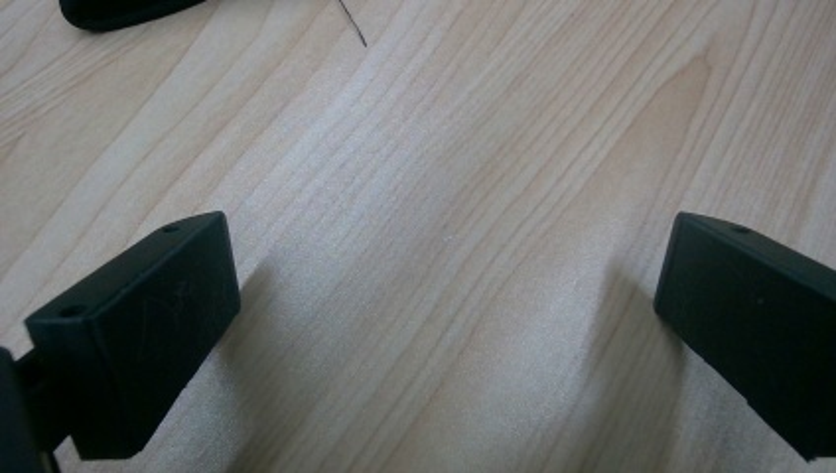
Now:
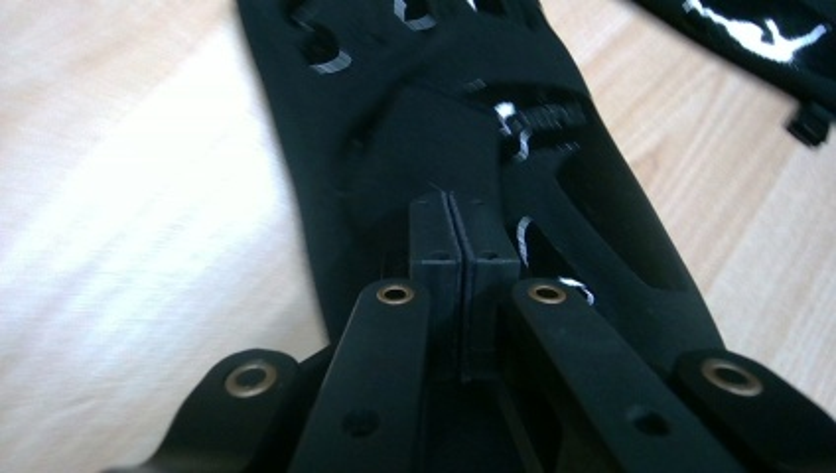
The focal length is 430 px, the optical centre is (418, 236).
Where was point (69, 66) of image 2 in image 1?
[71, 86]
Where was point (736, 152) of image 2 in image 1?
[808, 36]
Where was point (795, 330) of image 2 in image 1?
out of view
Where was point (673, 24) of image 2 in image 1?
out of view
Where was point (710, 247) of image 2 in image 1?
[803, 144]
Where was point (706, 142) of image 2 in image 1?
[766, 33]
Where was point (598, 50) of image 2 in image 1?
out of view
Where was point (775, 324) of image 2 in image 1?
out of view
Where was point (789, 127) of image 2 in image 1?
out of view
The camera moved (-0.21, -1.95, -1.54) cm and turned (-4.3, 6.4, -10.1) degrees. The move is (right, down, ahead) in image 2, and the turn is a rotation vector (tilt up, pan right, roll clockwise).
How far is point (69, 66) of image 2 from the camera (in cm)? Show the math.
In image 1: (71, 86)
Lens distortion: small
With the camera's turn undone = (71, 86) rotated by (4.3, -6.4, 10.1) degrees = (9, -42)
Disparity in y = -42 - 66 = -108 px
Pixels from centre = -42 - 236 = -278 px
Depth = (focal length * move down - pixels from centre * move ahead) / disparity = (430 * (-1.95) - (-278) * (-1.54)) / (-108) = (-838.5 - 428.12) / (-108) = -1266.62 / (-108) = 11.7 cm
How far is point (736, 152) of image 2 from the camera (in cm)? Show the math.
In image 1: (808, 36)
Lens distortion: small
With the camera's turn undone = (808, 36) rotated by (4.3, -6.4, 10.1) degrees = (767, 80)
Disparity in y = 80 - 152 = -72 px
Pixels from centre = 80 - 236 = -156 px
Depth = (focal length * move down - pixels from centre * move ahead) / disparity = (430 * (-1.95) - (-156) * (-1.54)) / (-72) = (-838.5 - 240.24) / (-72) = -1078.74 / (-72) = 15.0 cm
